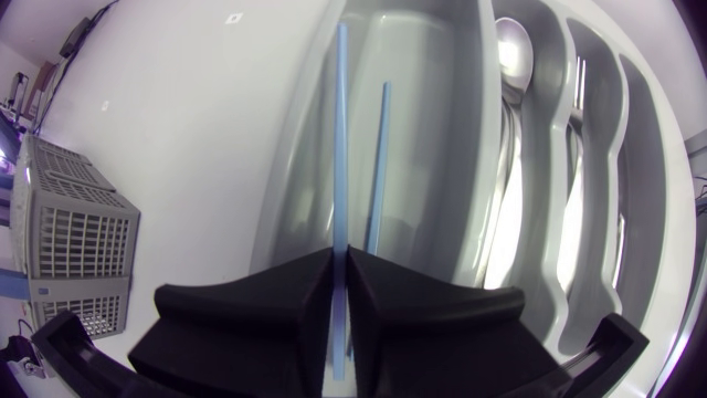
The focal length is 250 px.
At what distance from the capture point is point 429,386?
32 mm

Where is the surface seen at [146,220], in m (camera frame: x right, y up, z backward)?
(-0.173, -0.030, -0.170)

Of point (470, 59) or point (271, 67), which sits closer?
point (470, 59)

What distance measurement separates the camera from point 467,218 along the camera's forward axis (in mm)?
91

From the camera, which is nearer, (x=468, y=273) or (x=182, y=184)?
(x=468, y=273)

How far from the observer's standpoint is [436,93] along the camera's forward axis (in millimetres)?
152

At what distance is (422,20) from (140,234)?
0.989 ft

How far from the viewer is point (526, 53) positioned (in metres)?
0.125

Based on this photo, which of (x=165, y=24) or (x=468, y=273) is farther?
(x=165, y=24)

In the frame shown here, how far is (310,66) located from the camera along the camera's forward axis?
0.352ft

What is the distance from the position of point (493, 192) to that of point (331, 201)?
88mm

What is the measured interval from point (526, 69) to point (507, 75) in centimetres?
2.1

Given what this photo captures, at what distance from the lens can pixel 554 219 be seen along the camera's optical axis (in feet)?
0.345

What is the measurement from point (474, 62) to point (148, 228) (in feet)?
0.875

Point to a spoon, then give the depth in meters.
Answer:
(510, 50), 0.123 meters

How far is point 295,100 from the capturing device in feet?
0.348

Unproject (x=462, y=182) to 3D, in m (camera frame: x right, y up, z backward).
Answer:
(0.054, 0.002, -0.106)

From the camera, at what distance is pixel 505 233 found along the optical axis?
12.7 cm
